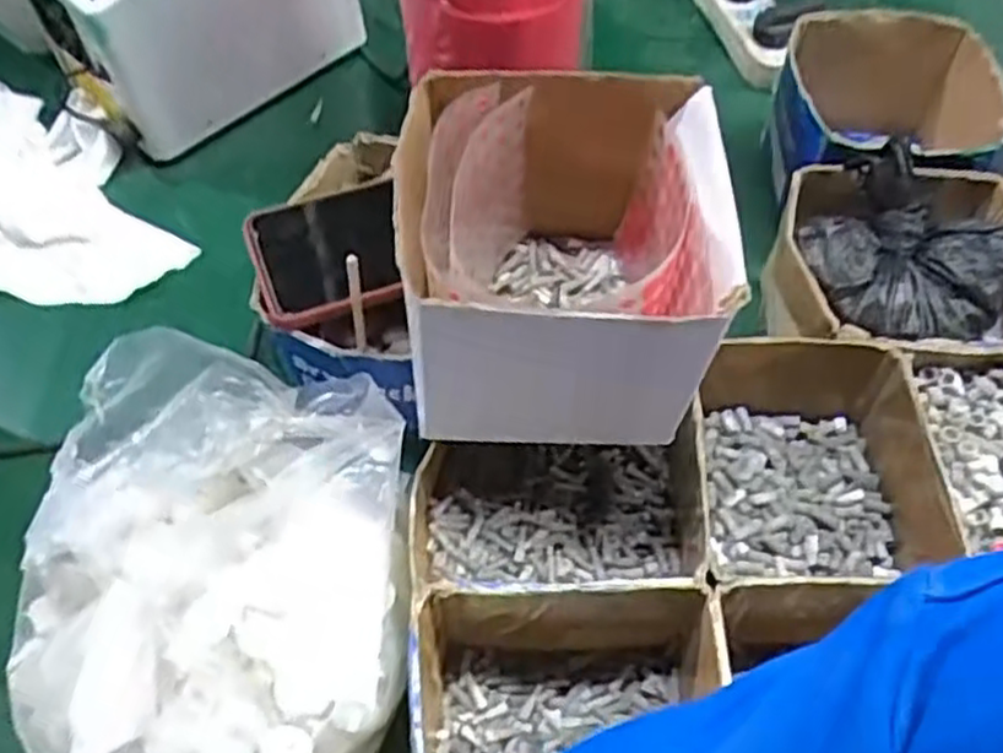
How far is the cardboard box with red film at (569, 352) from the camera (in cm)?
42.0
